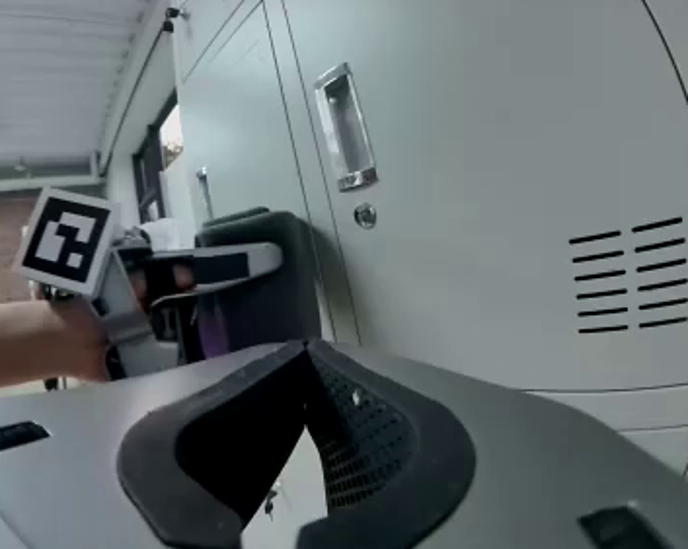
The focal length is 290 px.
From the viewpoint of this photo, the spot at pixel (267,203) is 31.8 centimeters away.
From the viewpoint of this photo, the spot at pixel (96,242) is 14.6 centimeters away.
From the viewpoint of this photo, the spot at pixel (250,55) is 27.2 centimeters away.
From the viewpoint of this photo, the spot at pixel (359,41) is 19.0 centimeters away.
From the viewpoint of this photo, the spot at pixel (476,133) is 16.6 centimeters away.
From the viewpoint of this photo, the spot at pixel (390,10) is 16.6 centimeters away.
